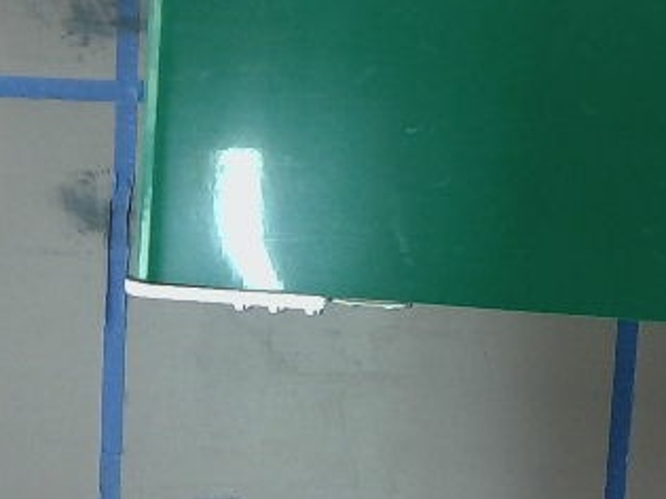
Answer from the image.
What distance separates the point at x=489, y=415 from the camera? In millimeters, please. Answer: 467
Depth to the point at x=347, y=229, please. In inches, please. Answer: 15.4
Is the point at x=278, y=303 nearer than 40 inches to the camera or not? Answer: yes
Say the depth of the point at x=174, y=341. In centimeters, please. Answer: 48.2
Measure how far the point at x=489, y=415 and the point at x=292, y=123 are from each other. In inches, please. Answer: 6.9
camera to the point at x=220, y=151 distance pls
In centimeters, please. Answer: 39.3
